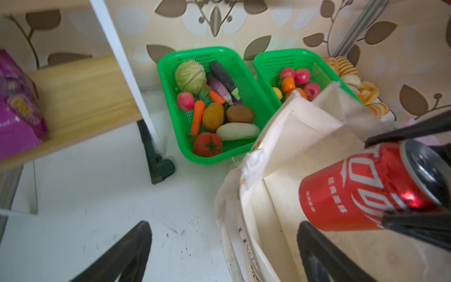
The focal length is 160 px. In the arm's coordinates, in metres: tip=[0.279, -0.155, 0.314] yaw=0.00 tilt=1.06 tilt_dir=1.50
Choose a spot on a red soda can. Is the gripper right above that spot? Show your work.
Red soda can: at (397, 177)
Going straight down, the gripper lands at: (205, 248)
Offset right in the image ≈ 0.124 m
Offset up in the image ≈ 0.030 m
Image right, in the arm's axes = (cos(yaw), sin(yaw)) = (cos(0.00), sin(0.00)) = (1.000, 0.000)
Image up, in the arm's axes = (-sin(yaw), cos(yaw)) = (0.000, 1.000)
Move = offset right × image right + offset up × image up = 0.124 × (1.000, 0.000) + 0.030 × (0.000, 1.000) = (0.124, 0.030) m
Target = tip + move = (0.279, -0.155) + (0.124, 0.030) = (0.403, -0.125) m
Distance to move = √(0.124² + 0.030²) = 0.128 m
Lined up (within 0.02 m)? 0.128 ≥ 0.02, so no
